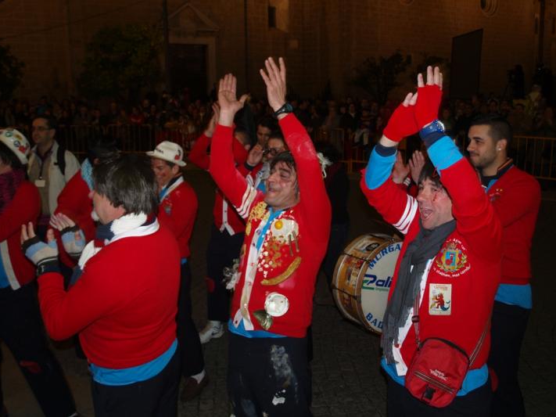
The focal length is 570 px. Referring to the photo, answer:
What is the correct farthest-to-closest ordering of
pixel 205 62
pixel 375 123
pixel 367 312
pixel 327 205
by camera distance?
pixel 205 62, pixel 375 123, pixel 367 312, pixel 327 205

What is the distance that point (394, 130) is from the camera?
2.73 metres

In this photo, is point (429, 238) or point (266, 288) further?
point (266, 288)

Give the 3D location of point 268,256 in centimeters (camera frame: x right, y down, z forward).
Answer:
(-5, 25, 303)

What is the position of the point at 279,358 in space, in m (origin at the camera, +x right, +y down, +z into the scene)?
(0.01, 0.80, 3.02)

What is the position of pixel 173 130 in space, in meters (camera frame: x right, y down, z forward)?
(-3.30, -2.48, 18.15)

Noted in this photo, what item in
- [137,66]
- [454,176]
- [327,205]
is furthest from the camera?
[137,66]

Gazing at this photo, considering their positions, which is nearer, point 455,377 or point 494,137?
point 455,377

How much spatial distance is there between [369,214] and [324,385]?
6.00 metres

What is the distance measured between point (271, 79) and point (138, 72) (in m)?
21.4

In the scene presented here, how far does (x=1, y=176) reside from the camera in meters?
3.65

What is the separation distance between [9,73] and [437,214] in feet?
71.6

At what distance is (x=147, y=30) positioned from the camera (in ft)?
77.0

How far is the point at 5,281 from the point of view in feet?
12.2

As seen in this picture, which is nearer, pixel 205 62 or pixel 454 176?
pixel 454 176

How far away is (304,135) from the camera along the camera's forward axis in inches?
112

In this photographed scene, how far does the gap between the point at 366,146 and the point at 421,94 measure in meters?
13.4

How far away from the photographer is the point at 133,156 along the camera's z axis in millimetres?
2914

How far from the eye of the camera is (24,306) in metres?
3.81

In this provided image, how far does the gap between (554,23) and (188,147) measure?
31.3 metres

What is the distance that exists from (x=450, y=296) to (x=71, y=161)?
420 cm

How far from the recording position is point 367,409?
168 inches

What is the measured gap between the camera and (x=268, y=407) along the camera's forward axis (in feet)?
9.96
